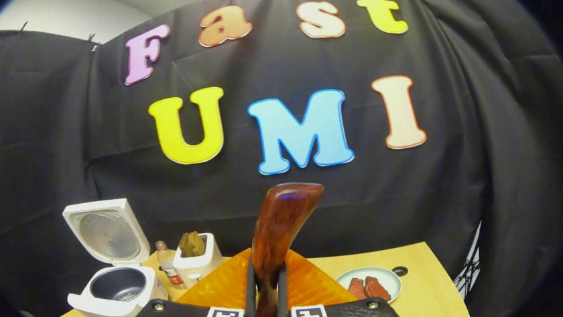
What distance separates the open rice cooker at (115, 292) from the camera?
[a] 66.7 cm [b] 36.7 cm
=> b
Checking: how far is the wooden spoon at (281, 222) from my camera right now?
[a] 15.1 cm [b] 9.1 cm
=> b
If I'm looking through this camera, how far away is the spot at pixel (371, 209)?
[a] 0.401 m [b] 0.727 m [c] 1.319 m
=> b
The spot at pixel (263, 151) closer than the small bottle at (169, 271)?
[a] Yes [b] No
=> b
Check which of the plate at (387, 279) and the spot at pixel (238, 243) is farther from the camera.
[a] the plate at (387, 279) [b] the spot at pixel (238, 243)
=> b
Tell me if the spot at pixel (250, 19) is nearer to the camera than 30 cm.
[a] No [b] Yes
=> a
